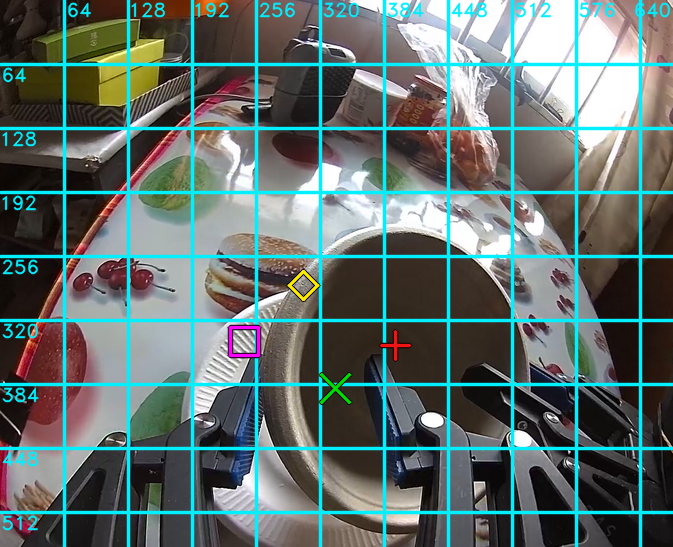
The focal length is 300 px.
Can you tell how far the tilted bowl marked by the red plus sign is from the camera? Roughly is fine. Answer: about 16 centimeters
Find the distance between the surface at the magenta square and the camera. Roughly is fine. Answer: about 17 centimeters
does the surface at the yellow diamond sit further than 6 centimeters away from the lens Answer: yes
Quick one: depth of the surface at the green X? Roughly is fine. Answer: about 13 centimeters
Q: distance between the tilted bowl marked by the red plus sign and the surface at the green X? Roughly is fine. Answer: about 4 centimeters
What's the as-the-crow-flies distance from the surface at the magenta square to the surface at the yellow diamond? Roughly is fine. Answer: about 9 centimeters
